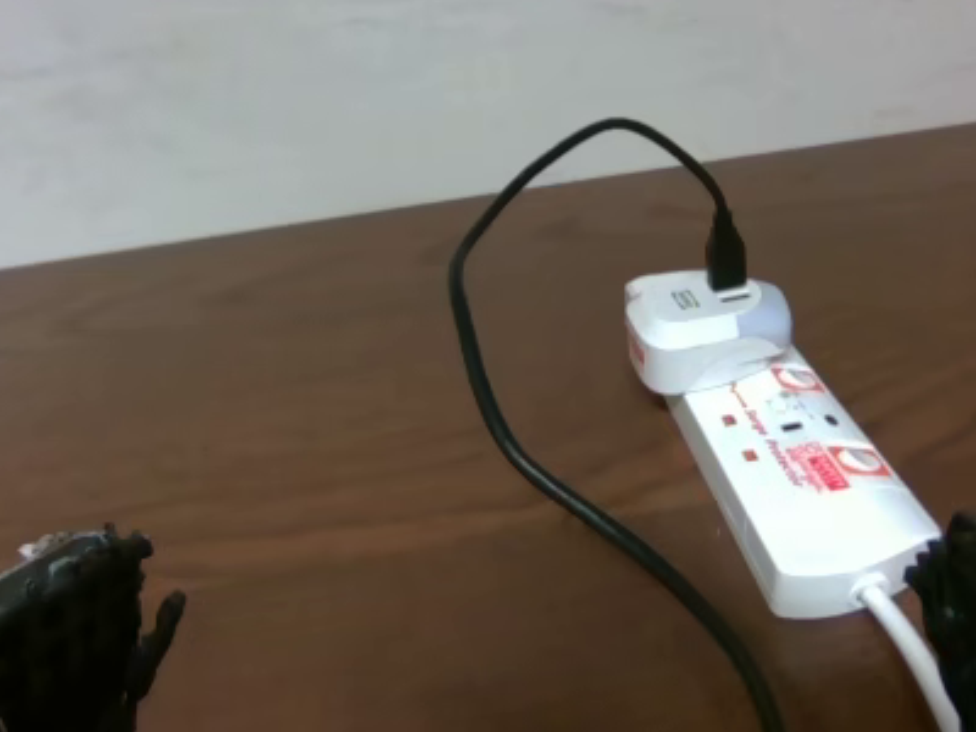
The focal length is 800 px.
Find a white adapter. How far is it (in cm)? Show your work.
Location: (708, 335)
Edges: (631, 337), (791, 321)
Span in the image = √((791 − 631)² + (337 − 321)²) = 161 px
Actual span ≈ 7.0 cm
Distance from the camera = focal length × actual span / span in the image = 800 × 7.0 / 161 = 34.8 cm
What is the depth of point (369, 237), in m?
0.58
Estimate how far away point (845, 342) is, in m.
0.40
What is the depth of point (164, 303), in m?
0.52
